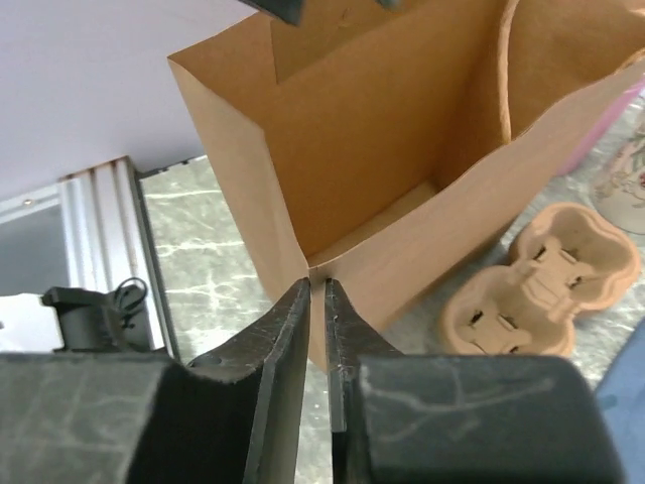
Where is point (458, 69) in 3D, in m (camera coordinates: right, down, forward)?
(0.106, -0.141, 0.325)

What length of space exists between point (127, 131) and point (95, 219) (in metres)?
0.121

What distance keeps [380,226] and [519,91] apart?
196 mm

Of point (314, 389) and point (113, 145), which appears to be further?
point (113, 145)

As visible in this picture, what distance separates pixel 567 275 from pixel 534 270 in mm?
67

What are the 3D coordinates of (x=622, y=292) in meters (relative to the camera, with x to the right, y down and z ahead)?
(0.274, 0.050, 0.368)

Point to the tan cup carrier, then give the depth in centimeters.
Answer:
(529, 293), 37.1 centimeters

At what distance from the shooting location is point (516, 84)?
317 mm

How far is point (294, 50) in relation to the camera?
21.6 centimetres

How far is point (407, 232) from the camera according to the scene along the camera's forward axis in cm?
18.7

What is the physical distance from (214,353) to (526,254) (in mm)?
387

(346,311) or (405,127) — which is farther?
(405,127)

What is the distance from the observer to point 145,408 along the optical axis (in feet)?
0.124

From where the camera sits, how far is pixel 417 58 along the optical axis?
288mm

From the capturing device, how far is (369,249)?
16.7cm

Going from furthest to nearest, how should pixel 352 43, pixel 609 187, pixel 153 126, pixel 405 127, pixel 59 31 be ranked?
pixel 153 126, pixel 609 187, pixel 59 31, pixel 405 127, pixel 352 43

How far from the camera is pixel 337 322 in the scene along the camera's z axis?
103 mm

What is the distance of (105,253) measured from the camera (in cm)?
47.7
